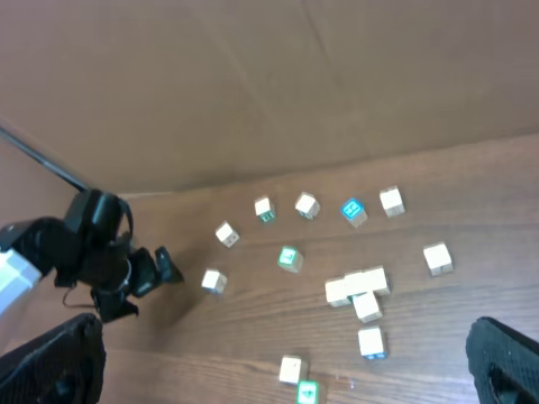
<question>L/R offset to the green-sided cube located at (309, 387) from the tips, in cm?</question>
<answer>From here, 1.8 cm to the right.</answer>
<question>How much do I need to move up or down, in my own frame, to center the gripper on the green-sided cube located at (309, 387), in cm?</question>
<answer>Go 36.0 cm down.</answer>
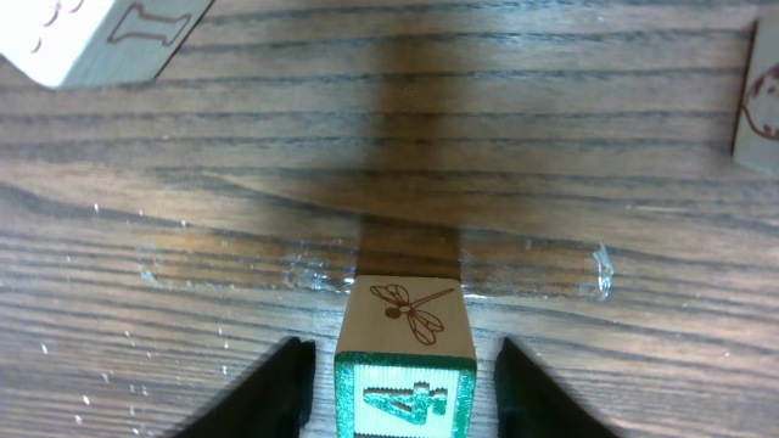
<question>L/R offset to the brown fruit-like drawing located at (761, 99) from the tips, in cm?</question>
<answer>From here, 7.9 cm to the right.</answer>
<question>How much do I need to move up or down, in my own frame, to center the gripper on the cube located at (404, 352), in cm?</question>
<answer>Go 1.1 cm up.</answer>
